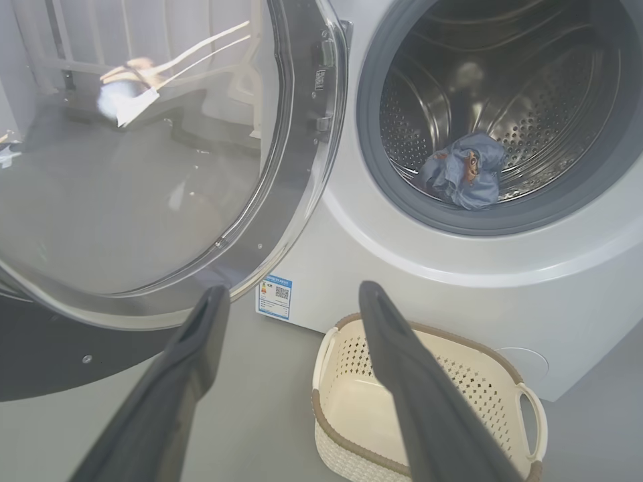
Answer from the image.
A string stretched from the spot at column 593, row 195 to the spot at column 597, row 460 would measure 42.6 centimetres.
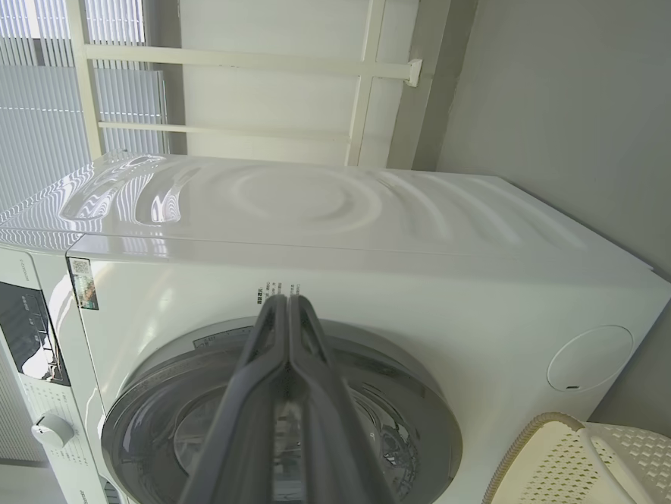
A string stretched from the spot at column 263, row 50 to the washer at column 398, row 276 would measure 86.6 centimetres.
